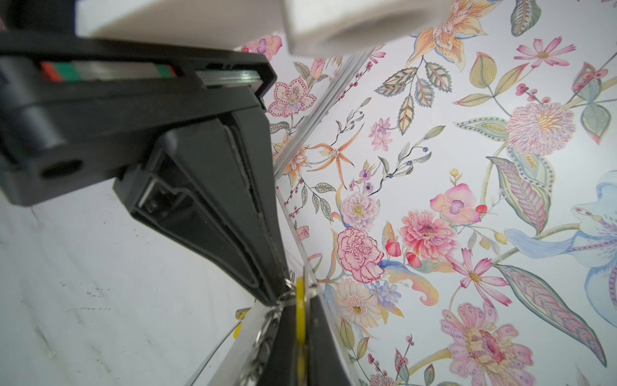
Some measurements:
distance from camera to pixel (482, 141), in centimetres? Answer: 47.5 centimetres
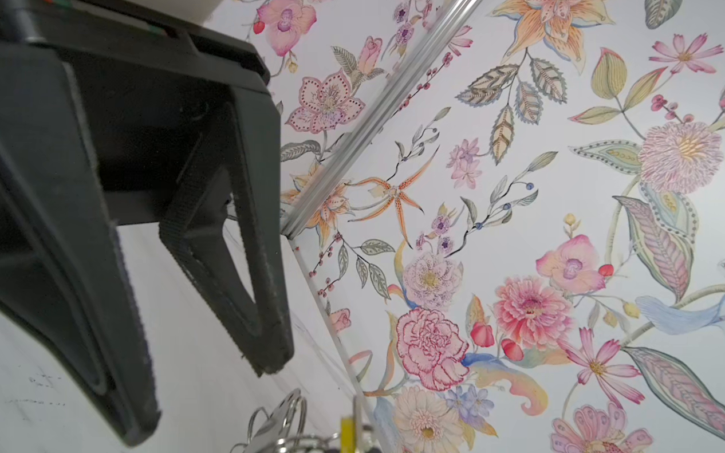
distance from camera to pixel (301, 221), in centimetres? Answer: 99.7 centimetres
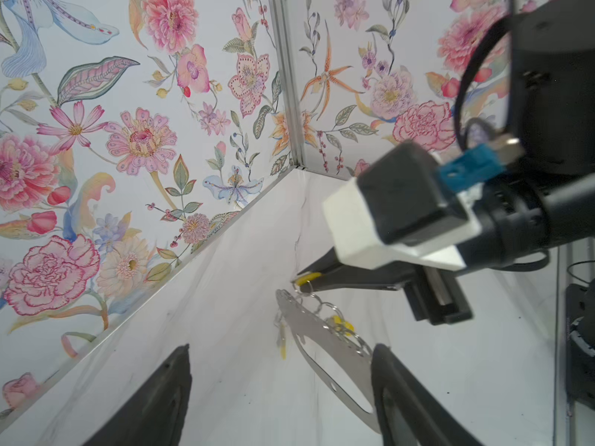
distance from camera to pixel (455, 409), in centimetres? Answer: 38.2 centimetres
